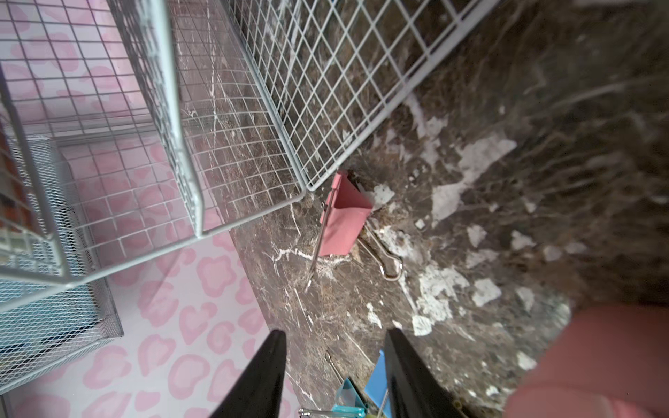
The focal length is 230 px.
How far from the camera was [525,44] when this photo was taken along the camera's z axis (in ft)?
0.238

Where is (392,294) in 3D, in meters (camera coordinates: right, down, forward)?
(0.041, 0.053, 0.157)

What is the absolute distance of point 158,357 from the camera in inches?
18.09

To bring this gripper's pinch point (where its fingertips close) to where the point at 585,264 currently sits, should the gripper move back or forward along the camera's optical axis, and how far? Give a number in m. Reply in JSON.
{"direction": "back", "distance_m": 0.019}

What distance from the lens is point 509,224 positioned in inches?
3.56

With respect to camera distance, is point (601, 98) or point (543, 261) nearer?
point (601, 98)

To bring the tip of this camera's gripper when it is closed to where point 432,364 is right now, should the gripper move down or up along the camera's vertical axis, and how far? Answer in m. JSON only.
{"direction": "down", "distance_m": 0.040}

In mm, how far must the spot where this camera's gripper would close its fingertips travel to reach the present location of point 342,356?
184

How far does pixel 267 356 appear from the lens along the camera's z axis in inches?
3.02

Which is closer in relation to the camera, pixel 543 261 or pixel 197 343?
pixel 543 261

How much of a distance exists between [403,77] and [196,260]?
0.579 metres

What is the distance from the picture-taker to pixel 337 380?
285 mm

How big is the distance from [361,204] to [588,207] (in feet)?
0.302

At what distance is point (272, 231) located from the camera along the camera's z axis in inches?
12.21

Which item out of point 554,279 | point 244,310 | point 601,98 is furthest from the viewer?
point 244,310

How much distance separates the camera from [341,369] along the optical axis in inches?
10.30

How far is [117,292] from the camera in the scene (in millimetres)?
463

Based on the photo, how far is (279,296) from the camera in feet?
1.218

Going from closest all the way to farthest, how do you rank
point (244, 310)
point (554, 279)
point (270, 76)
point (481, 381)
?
point (554, 279) < point (481, 381) < point (270, 76) < point (244, 310)

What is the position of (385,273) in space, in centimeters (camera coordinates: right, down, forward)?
(3.6, 4.0, 15.6)

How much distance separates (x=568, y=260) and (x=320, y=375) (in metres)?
0.337

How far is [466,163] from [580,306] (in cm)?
6.0

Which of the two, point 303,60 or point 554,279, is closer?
point 554,279

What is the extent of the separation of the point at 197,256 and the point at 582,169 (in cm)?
62.2

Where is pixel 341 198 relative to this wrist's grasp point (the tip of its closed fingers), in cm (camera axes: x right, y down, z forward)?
(0.6, -5.7, 4.5)

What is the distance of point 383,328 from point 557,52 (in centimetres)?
16.9

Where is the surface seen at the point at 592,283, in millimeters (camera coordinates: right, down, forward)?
(86, 22, 76)
